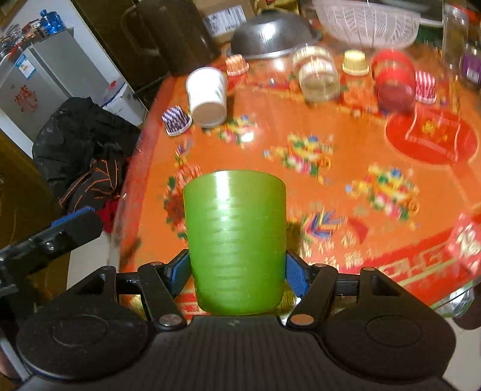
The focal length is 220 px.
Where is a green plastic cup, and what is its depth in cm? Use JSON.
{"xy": [234, 210], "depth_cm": 11.2}
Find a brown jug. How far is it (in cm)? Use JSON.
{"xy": [174, 23], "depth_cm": 40.7}
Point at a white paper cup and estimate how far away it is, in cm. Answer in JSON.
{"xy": [206, 84], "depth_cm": 30.1}
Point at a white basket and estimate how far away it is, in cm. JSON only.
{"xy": [369, 32], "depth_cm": 26.8}
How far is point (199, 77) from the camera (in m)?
0.31
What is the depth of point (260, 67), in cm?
40.7
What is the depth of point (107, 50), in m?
0.86
